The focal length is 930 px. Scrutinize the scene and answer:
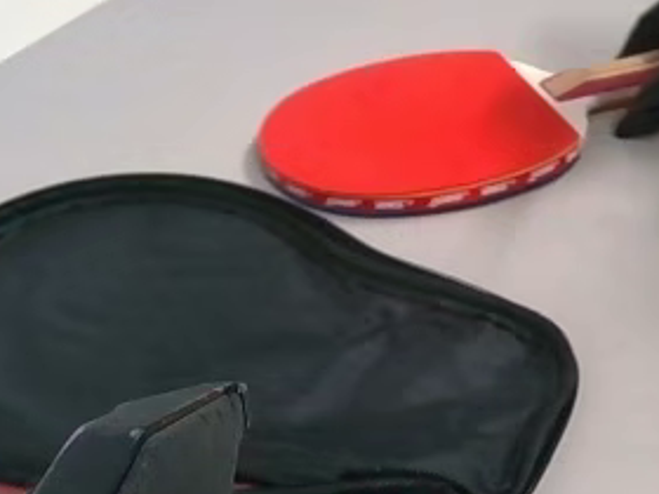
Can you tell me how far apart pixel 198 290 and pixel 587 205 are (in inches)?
6.89

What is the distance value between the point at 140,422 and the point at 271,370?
25.7cm

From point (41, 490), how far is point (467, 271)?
1.047 feet

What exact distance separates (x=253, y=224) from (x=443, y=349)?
0.122 metres

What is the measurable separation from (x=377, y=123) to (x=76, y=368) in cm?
21.3

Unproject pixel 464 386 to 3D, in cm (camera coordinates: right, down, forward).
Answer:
(4.7, 4.9, 31.6)

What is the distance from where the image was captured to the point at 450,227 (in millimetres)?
415

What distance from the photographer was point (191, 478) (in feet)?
0.283

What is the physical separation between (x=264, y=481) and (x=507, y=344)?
0.350 ft

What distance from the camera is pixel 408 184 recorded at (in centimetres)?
43.4

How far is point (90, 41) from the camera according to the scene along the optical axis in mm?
647

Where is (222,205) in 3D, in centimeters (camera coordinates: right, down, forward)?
(-4.7, -1.7, 43.3)

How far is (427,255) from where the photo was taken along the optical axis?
0.399m

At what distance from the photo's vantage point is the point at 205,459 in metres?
0.091

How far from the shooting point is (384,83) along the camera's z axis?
53.3cm

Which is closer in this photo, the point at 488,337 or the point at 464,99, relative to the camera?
the point at 488,337

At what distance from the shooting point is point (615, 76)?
47.0 cm

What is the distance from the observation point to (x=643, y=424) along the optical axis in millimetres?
291

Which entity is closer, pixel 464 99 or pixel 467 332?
pixel 467 332

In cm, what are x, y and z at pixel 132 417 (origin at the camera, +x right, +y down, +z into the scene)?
(-1.7, 1.6, 8.5)
